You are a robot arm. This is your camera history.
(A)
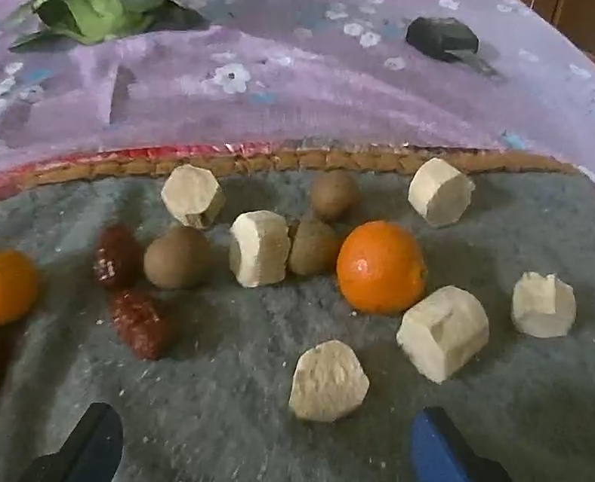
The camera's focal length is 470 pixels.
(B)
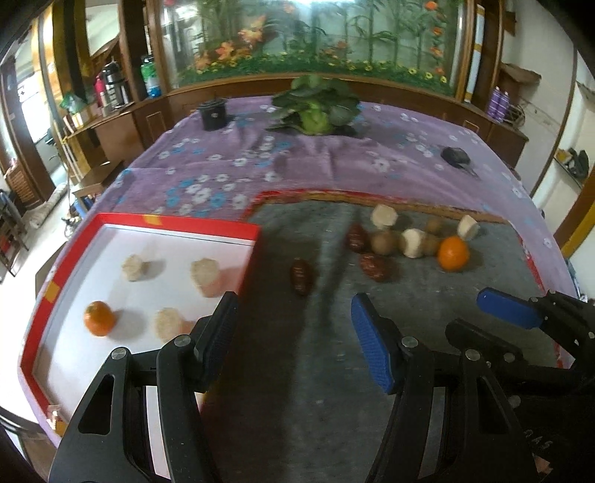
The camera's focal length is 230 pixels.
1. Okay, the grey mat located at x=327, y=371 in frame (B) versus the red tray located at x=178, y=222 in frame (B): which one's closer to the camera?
grey mat
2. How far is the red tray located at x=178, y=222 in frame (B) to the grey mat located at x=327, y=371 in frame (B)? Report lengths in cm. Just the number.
20
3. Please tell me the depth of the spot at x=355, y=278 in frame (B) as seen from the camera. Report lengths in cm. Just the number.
19
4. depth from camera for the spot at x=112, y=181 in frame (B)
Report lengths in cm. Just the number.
96
